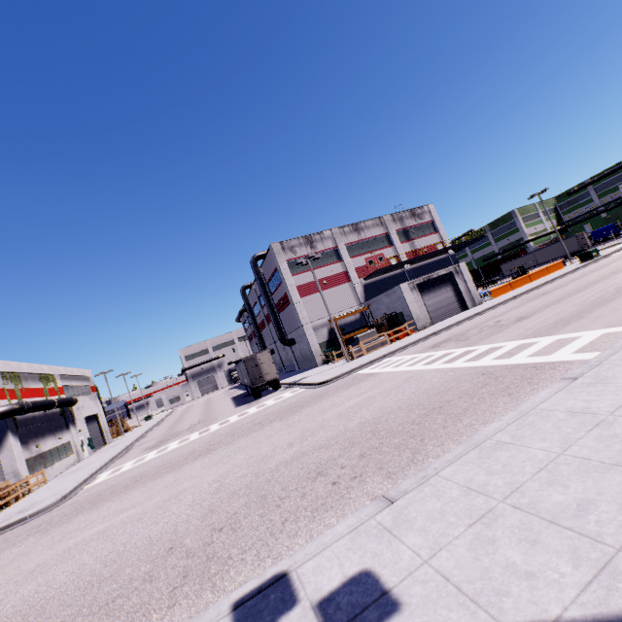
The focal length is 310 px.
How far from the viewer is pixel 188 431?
83.4ft

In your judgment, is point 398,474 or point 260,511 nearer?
point 398,474

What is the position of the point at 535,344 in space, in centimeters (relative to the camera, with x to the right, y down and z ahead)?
(826, 124, 1146)

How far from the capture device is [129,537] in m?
8.26

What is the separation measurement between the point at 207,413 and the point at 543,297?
106 ft

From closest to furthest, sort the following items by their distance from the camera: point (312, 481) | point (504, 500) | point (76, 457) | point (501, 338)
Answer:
point (504, 500) → point (312, 481) → point (501, 338) → point (76, 457)

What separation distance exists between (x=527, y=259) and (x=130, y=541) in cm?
7303

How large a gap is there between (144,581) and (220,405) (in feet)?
107

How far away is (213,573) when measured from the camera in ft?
17.5

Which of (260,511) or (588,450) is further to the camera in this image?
(260,511)

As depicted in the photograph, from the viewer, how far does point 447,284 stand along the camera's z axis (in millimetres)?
32594

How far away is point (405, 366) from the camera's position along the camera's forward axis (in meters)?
16.7

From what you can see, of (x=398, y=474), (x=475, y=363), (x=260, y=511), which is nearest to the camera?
(x=398, y=474)

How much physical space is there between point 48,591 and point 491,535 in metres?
9.52

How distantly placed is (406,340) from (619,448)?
22.6 m

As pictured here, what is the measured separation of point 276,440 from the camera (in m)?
12.1

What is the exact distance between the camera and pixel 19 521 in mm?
15055

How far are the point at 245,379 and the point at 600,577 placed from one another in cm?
3178

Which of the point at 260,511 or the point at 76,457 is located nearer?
the point at 260,511

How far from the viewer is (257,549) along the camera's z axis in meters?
5.53

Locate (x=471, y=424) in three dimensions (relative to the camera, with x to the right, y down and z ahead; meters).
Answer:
(3.67, 2.59, 7.11)

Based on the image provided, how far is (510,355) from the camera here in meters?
11.3

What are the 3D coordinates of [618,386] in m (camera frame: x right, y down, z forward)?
(5.66, 1.39, 5.72)
